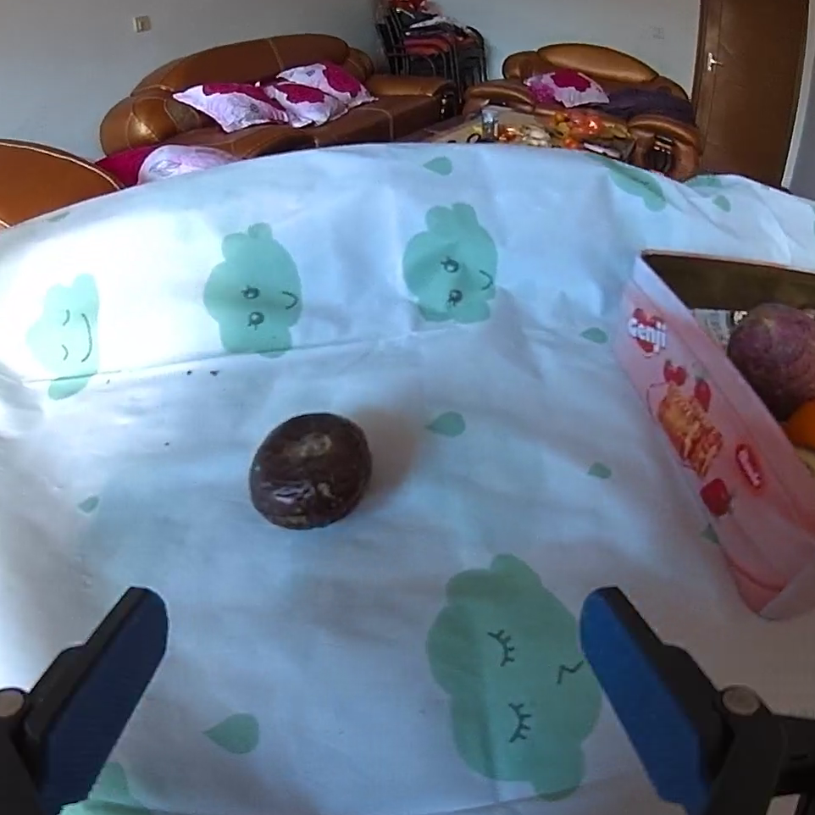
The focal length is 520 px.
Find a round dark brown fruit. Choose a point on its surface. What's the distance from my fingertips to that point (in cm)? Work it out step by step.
Where the fingertips would meet: at (370, 582), depth ≈ 13.1 cm
Round dark brown fruit: at (311, 470), depth ≈ 14.6 cm
Forward = object depth - fingertip depth = 14.6 - 13.1 = 1.5 cm
Right of the fingertips ≈ -1.7 cm
Down from the fingertips ≈ -2.8 cm
Distance = sqrt(forward^2 + right^2 + down^2) = sqrt(1.5^2 + (-1.7)^2 + (-2.8)^2) = 3.6 cm
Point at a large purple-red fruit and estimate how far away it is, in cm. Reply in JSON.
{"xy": [781, 360], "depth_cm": 15.3}
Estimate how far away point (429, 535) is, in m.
0.155
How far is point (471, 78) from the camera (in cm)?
317.4
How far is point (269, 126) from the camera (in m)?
1.789
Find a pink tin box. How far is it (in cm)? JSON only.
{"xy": [692, 428], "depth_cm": 16.0}
